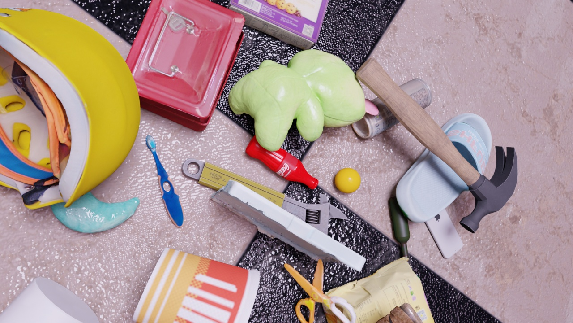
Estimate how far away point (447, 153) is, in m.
0.590
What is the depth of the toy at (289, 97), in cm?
59.2
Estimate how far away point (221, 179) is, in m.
0.599
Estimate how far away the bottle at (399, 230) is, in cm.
67.1
